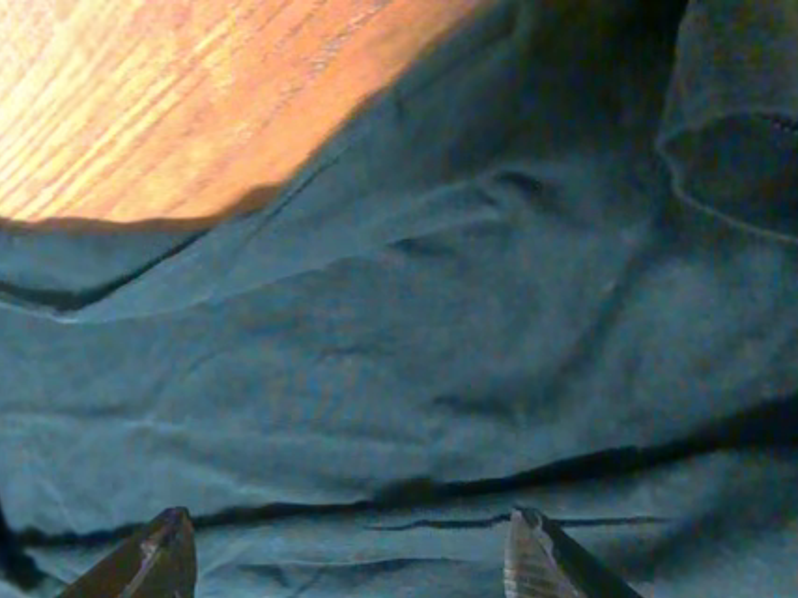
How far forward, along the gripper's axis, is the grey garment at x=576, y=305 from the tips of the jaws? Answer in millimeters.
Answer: 76 mm
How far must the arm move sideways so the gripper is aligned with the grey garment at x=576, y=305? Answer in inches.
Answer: right 2.3 in
